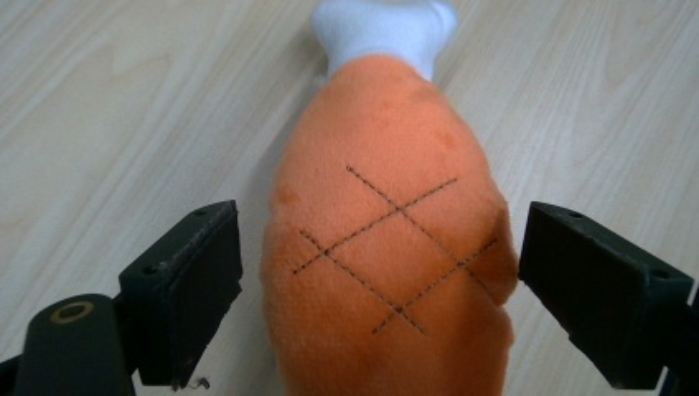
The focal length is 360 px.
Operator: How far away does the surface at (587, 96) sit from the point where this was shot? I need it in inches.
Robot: I'd estimate 6.3in.
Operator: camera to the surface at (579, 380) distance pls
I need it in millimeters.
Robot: 141mm, roughly.
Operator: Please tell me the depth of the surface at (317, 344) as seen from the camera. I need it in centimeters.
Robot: Its depth is about 8.9cm.
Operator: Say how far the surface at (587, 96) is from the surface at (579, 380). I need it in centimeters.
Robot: I get 12.1cm.
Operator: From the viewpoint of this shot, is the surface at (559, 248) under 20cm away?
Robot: yes
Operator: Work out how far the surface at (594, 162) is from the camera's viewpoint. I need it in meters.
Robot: I'd say 0.156m.
